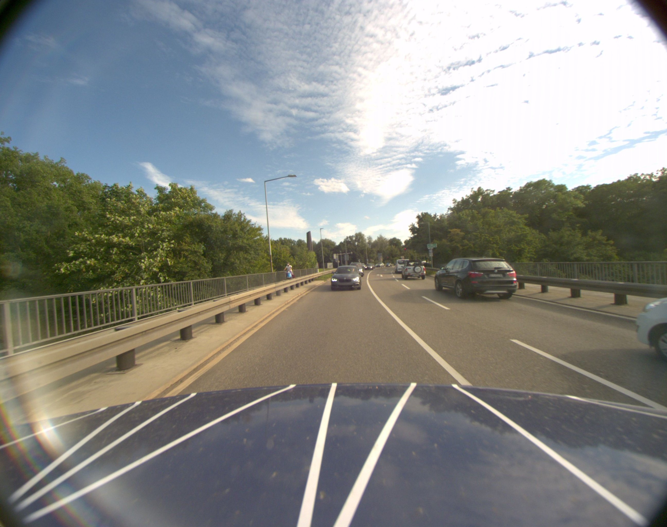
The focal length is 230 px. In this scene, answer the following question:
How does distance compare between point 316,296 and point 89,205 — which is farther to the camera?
point 89,205

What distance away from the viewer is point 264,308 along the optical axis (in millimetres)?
8534

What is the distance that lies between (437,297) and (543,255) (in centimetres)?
3468

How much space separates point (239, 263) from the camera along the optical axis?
17.4 m

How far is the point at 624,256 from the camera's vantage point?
37397 millimetres

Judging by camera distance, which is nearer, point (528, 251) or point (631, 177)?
point (528, 251)

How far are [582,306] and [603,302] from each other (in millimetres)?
907

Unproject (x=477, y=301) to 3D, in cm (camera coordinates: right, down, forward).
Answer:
(561, 139, 922)

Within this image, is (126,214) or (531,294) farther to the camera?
(126,214)

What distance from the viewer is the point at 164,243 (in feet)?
53.4

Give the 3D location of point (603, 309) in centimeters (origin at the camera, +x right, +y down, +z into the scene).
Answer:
(783, 125, 682)

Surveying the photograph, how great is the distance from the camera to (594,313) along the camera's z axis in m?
6.64

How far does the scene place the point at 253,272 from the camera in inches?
857

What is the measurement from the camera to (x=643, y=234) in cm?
3854

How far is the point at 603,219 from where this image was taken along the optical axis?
4638 centimetres

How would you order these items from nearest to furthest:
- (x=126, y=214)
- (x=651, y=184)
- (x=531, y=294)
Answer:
(x=531, y=294) < (x=126, y=214) < (x=651, y=184)

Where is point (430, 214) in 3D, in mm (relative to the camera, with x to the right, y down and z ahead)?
(22284, -11895, 54696)

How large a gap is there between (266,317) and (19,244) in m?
29.9

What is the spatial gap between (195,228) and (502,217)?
42077 mm

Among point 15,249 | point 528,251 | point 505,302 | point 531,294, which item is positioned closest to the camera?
point 505,302

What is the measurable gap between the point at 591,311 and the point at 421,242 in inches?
1652

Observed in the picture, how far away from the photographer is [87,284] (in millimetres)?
16332

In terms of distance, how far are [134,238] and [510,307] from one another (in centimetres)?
1938
